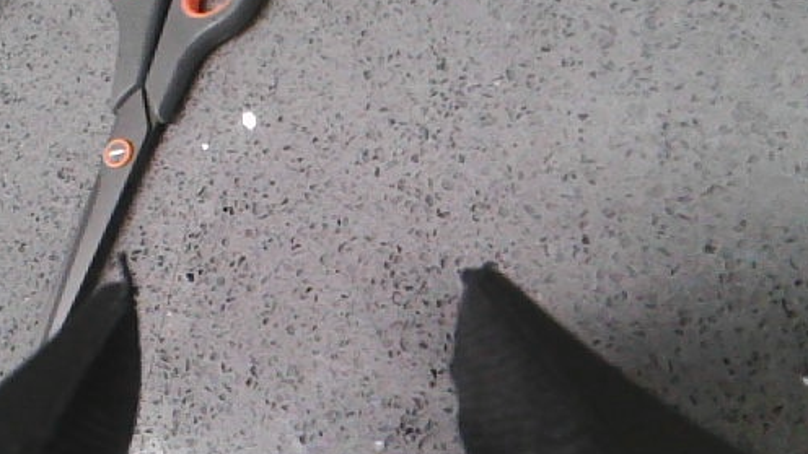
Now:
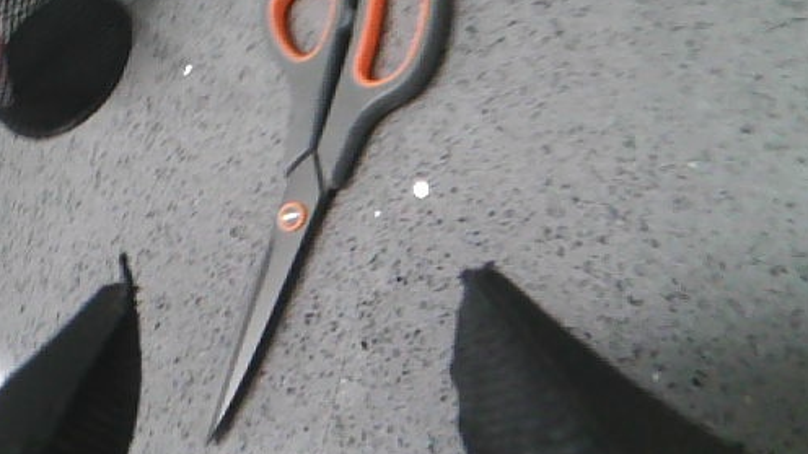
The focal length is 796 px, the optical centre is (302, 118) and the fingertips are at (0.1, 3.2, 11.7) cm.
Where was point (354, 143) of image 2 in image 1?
[183, 76]
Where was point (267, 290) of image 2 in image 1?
[93, 228]
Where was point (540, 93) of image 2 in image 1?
[363, 21]
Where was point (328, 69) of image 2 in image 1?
[157, 2]
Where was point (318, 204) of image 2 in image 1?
[145, 139]
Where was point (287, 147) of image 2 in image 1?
[115, 83]
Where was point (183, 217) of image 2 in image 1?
[7, 161]
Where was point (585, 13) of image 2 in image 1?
out of view
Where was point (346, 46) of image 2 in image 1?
out of view
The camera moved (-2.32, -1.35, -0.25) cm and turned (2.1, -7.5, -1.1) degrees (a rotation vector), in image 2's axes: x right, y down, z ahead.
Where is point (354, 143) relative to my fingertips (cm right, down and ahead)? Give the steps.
In image 1: (183, 76)
Lens distortion: small
With the camera's turn undone = (183, 76) rotated by (-2.1, 7.5, 1.1) degrees = (289, 104)
Disparity in x = 289 - 354 = -65 px
Pixels from centre = 289 - 302 = -13 px
Depth = (focal length * move right - pixels from centre * move ahead) / disparity = (796 * (-2.32) - (-13) * (-0.25)) / (-65) = (-1846.72 - 3.25) / (-65) = -1849.97 / (-65) = 28.5 cm
Right of the camera = (x - centre x) * depth / focal length = (354 - 302) * 28.5 / 796 = 1.9 cm
Down from the camera = (y - centre y) * depth / focal length = (143 - 118) * 28.5 / 796 = 0.9 cm
Offset = (right, down, depth) - fingertips = (1.9, 0.9, 28.5) - (0.1, 3.2, 11.7) = (1.8, -2.3, 16.8) cm
Between the fingers? no
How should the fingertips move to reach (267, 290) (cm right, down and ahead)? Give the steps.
In image 1: (93, 228)
Lens distortion: small
With the camera's turn undone = (93, 228) rotated by (-2.1, 7.5, 1.1) degrees = (198, 252)
Disparity in x = 198 - 267 = -69 px
Pixels from centre = 198 - 302 = -104 px
Depth = (focal length * move right - pixels from centre * move ahead) / disparity = (796 * (-2.32) - (-104) * (-0.25)) / (-69) = (-1846.72 - 26) / (-69) = -1872.72 / (-69) = 27.1 cm
Right of the camera = (x - centre x) * depth / focal length = (267 - 302) * 27.1 / 796 = -1.2 cm
Down from the camera = (y - centre y) * depth / focal length = (290 - 118) * 27.1 / 796 = 5.9 cm
Offset = (right, down, depth) - fingertips = (-1.2, 5.9, 27.1) - (0.1, 3.2, 11.7) = (-1.3, 2.7, 15.4) cm
Between the fingers? no
